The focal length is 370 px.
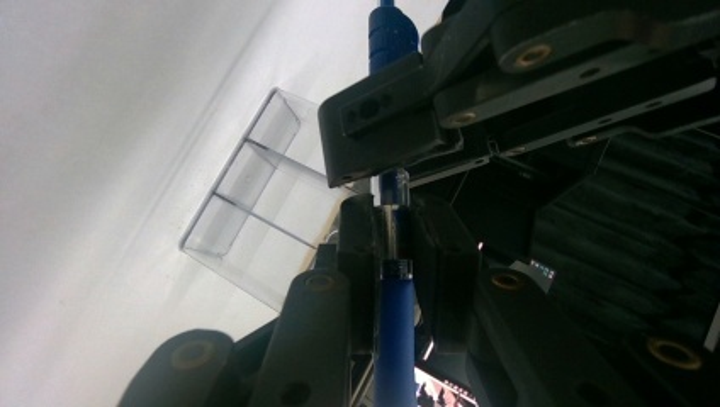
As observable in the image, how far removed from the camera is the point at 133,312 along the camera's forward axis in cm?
22.5

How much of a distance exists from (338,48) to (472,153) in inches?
9.15

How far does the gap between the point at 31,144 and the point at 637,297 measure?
10.778ft

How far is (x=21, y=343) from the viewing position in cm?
16.8

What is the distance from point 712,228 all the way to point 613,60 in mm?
3394

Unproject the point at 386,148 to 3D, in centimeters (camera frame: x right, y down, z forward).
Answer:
(0.7, -1.4, 9.5)

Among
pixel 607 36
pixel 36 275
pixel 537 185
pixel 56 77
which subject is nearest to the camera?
pixel 607 36

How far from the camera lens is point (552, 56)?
0.067 meters

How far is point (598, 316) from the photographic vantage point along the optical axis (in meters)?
2.635

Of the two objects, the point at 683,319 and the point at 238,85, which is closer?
the point at 238,85

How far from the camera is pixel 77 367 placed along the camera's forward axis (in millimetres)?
205

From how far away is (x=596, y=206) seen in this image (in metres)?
2.649

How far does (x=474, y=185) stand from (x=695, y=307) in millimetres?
1929

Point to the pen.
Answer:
[396, 323]

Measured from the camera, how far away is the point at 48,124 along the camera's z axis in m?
0.137

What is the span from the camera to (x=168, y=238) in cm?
22.5

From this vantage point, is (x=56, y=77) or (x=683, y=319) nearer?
(x=56, y=77)

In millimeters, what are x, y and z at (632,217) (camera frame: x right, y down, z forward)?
(1939, 108, 2599)
